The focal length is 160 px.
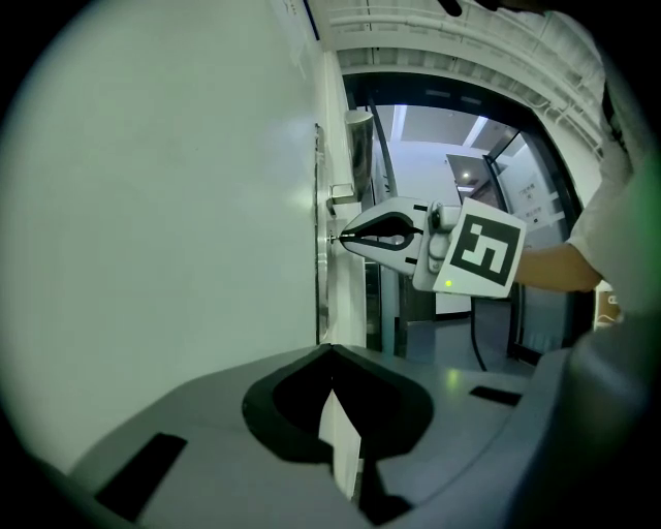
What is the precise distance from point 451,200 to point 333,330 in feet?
13.344

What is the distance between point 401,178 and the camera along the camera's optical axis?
3.047 metres

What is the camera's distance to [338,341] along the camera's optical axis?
255mm

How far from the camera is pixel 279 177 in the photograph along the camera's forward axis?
108 millimetres

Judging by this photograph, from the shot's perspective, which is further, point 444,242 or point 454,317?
point 454,317

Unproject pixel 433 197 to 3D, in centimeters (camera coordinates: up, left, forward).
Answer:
(147.6, -225.8, 290.8)

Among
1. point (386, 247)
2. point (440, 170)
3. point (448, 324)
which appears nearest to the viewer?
point (386, 247)

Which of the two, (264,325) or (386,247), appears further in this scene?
(386,247)

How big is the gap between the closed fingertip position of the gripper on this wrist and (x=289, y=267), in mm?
67

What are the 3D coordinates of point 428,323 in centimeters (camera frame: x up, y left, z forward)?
(-114.6, -189.3, 263.1)

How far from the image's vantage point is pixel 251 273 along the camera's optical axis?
0.262 ft

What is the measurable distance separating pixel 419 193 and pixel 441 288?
3735 mm

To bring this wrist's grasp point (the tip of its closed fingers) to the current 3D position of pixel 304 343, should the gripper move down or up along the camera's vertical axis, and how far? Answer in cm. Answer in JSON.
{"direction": "down", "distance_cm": 2.2}

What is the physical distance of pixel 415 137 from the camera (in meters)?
2.991

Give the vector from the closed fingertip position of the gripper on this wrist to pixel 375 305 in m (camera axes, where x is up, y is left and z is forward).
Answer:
(-0.092, -0.154, 0.429)

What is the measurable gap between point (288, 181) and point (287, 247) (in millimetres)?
59

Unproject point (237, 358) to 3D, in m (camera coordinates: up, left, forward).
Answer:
(-0.047, 0.047, 0.064)

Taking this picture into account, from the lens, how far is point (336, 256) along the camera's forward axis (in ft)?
0.855

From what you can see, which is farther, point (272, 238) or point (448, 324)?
point (448, 324)

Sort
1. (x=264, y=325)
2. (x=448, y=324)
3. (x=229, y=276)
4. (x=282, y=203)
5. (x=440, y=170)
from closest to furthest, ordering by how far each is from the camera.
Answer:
1. (x=229, y=276)
2. (x=264, y=325)
3. (x=282, y=203)
4. (x=448, y=324)
5. (x=440, y=170)

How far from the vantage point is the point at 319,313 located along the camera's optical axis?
0.175 metres

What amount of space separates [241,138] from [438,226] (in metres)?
0.181

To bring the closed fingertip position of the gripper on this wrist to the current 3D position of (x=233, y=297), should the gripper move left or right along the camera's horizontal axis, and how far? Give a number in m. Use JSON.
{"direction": "left", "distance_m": 0.053}

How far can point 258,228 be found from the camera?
0.086m

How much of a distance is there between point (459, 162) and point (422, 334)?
4233 mm

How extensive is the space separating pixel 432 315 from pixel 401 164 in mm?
3383

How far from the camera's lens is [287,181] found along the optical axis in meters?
0.121
